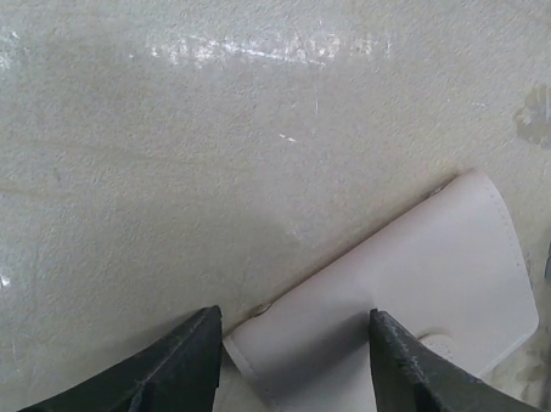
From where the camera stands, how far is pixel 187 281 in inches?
5.75

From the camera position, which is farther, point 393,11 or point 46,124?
point 393,11

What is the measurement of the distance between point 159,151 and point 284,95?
39 millimetres

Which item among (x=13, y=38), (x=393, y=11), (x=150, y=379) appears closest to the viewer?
(x=150, y=379)

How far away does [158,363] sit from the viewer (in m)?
0.096

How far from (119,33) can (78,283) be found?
68 millimetres

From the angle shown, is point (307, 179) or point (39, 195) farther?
point (307, 179)

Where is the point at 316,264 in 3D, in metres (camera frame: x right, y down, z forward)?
(0.014, 0.020, 0.158)

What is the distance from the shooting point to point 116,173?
5.26 inches

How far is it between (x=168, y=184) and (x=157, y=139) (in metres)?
0.013

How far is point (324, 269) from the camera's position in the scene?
0.505 ft

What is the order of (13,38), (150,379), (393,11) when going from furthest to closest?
(393,11) > (13,38) > (150,379)

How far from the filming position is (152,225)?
0.140 m

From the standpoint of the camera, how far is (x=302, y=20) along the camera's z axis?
14.0 centimetres

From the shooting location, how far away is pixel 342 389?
5.88 inches

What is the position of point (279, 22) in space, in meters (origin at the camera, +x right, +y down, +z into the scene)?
(0.001, -0.052, 0.138)

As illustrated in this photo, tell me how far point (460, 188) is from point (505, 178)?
0.033m

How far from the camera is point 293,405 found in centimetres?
14.5

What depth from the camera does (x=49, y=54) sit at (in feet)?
0.406

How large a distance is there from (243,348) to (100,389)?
61 mm

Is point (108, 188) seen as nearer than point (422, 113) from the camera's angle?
Yes

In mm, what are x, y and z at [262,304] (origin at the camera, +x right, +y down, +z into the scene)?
(-4, 32, 155)

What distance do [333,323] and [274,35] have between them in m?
0.087
